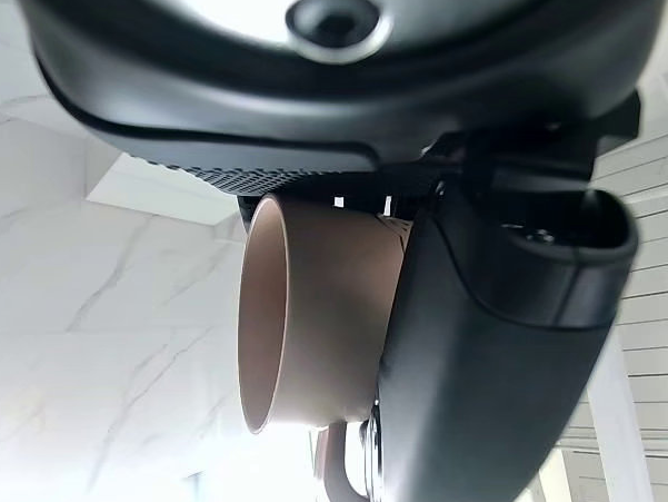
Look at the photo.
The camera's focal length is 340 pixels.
Question: Looking at this photo, is the spot at pixel column 386, row 171 or the spot at pixel column 464, row 386 farther from where the picture was taken?
Answer: the spot at pixel column 386, row 171

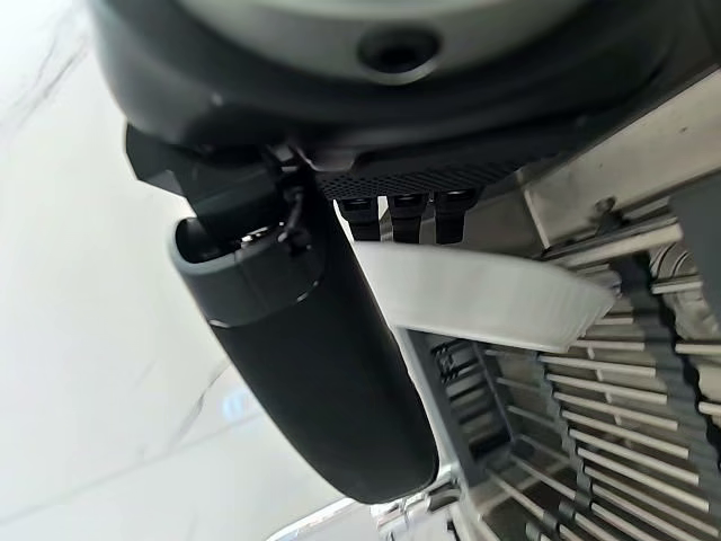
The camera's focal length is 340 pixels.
Question: Looking at this photo, is the spot at pixel column 73, row 426 or the spot at pixel column 238, row 316 farther from where the picture was taken?
Answer: the spot at pixel column 73, row 426

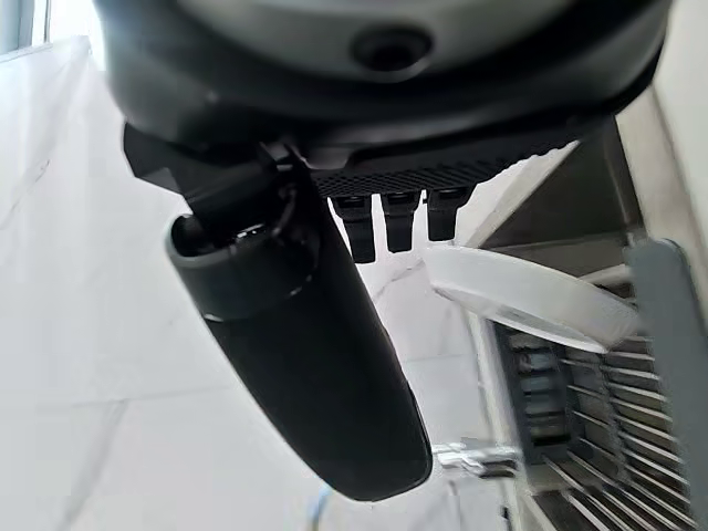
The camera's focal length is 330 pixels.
Question: Looking at this photo, is the spot at pixel column 679, row 79 or the spot at pixel column 586, row 117 farther from where the picture was taken?
Answer: the spot at pixel column 679, row 79

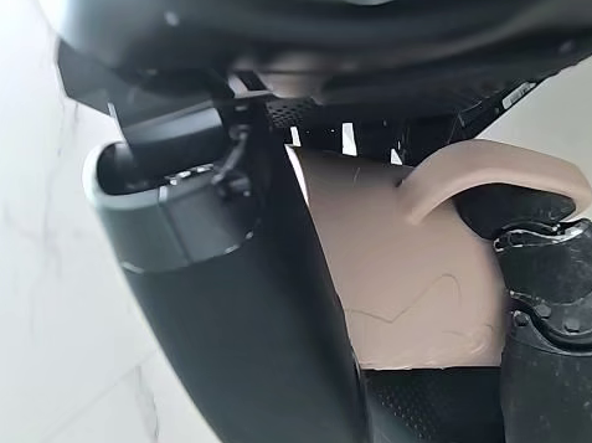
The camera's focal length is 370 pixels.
Question: Looking at this photo, is the spot at pixel column 267, row 212 or the spot at pixel column 355, row 185 farther from where the picture was taken?
Answer: the spot at pixel column 355, row 185

